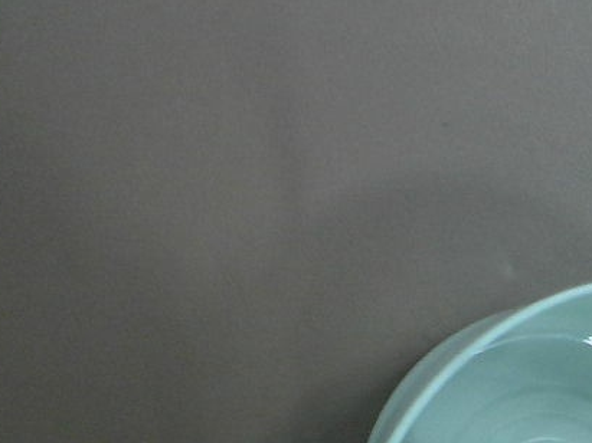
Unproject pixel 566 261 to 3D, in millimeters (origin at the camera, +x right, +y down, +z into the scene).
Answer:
(72, 10, 178)

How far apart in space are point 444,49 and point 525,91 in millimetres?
25

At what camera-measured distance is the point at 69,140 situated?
0.534ft

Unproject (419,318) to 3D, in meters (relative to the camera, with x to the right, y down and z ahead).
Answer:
(0.032, 0.025, 0.173)

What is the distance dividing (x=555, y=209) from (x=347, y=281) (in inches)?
2.32

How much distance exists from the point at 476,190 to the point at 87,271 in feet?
0.329

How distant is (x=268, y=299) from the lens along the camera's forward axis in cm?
16.8

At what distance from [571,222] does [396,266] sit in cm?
4.9

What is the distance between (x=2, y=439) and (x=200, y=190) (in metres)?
0.075

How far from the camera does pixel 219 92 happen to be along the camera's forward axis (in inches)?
6.58

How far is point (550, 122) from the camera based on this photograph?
0.177 meters

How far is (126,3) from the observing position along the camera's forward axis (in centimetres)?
16.4

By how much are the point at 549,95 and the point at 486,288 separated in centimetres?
5.4

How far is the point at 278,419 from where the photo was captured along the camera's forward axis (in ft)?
0.553

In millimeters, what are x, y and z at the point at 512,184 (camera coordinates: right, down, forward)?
(57, -10, 176)

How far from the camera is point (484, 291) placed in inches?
6.89

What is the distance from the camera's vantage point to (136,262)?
16.4 centimetres

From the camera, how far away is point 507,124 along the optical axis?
0.176 m
